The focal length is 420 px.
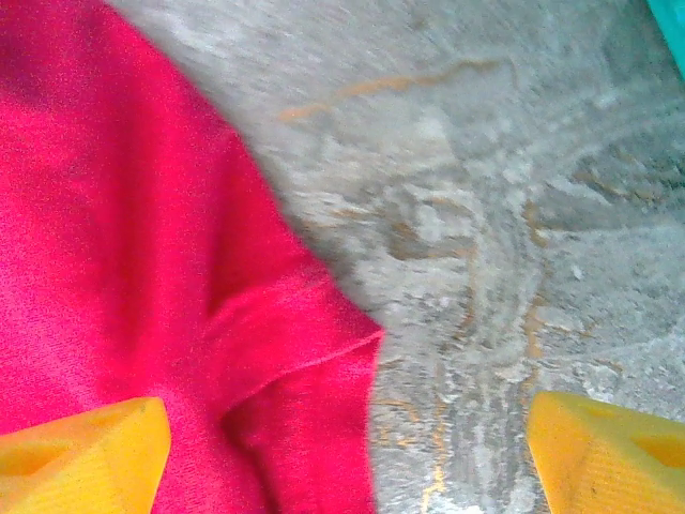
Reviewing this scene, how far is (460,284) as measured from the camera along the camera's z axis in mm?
122

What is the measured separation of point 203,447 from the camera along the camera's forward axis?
0.130 m

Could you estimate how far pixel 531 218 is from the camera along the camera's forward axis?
0.118 m

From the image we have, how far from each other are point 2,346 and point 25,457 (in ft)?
0.279

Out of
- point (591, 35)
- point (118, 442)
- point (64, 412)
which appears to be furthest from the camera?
point (64, 412)

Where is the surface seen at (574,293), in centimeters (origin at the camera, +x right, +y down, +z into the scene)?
(6.6, 1.0, 11.9)

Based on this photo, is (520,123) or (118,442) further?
(520,123)

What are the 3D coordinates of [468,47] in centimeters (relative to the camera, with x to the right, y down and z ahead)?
(3.5, -5.8, 11.6)

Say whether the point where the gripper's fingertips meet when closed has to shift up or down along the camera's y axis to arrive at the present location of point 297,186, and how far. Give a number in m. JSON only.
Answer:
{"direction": "up", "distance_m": 0.056}

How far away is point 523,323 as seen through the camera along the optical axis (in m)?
0.121

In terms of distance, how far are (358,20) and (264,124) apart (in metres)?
0.039

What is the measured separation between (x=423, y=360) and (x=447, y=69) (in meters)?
0.084

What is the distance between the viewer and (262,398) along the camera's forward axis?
0.425 feet

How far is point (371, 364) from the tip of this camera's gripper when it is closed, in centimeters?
3.3

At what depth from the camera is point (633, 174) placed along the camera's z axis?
0.115 m

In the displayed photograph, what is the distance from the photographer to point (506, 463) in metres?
0.125

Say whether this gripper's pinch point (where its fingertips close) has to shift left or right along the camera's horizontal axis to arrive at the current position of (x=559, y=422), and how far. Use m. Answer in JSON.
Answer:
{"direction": "right", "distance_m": 0.042}

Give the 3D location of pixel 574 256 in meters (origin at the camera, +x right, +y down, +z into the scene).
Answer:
(0.066, 0.000, 0.118)

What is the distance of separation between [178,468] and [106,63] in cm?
12.6

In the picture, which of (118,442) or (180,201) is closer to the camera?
(118,442)

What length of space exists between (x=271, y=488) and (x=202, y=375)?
0.139 feet

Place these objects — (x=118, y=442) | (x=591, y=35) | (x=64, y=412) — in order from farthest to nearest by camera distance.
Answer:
1. (x=64, y=412)
2. (x=591, y=35)
3. (x=118, y=442)

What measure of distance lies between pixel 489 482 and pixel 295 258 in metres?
0.090

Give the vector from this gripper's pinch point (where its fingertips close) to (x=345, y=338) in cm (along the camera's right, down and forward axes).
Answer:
(-0.1, -1.1, 3.2)

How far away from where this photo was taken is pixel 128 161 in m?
0.124

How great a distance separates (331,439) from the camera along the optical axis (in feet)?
0.423
